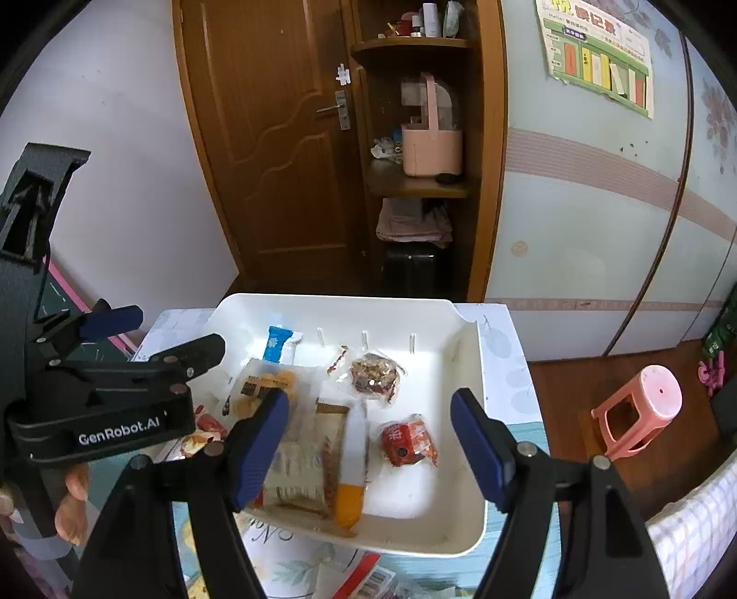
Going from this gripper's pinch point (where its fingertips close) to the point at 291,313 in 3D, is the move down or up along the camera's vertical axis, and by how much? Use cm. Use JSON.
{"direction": "up", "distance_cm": 4.2}

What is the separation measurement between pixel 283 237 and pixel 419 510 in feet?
4.926

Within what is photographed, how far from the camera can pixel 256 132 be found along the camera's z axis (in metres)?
1.059

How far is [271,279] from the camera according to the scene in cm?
165.3

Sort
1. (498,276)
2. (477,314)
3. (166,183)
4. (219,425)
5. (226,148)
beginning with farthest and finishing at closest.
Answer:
(226,148) > (166,183) > (498,276) > (477,314) > (219,425)

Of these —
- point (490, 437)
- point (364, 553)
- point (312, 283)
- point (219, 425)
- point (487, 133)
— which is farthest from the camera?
point (312, 283)

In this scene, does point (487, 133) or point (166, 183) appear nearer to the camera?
point (487, 133)

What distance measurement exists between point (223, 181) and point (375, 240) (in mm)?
899

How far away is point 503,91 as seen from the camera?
16.10 inches

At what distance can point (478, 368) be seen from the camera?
0.236m

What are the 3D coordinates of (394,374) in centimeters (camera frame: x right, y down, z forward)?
(2.9, 6.4, 30.9)

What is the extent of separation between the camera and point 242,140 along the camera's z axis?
42.72 inches

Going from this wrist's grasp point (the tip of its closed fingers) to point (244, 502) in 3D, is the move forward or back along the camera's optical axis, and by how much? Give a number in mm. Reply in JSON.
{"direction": "back", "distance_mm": 66}

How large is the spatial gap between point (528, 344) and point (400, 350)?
87.0 cm

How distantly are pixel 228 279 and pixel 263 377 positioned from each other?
4.840 feet

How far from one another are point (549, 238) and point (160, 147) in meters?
1.576

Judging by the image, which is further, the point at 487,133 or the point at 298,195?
the point at 298,195

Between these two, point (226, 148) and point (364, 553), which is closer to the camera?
point (364, 553)

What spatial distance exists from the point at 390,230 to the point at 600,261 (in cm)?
77.2

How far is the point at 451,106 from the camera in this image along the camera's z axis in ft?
1.935

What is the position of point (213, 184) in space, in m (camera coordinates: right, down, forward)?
(-0.844, -0.722, 1.243)

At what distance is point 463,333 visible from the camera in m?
0.307

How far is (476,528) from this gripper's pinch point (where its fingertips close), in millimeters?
128

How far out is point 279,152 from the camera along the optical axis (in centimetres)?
113.3

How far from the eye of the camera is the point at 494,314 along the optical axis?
0.393 metres

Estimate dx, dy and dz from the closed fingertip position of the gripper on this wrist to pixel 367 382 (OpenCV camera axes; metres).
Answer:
(-0.003, 0.035, 0.179)

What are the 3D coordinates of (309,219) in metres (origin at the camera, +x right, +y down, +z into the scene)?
(-0.310, -0.514, 1.388)
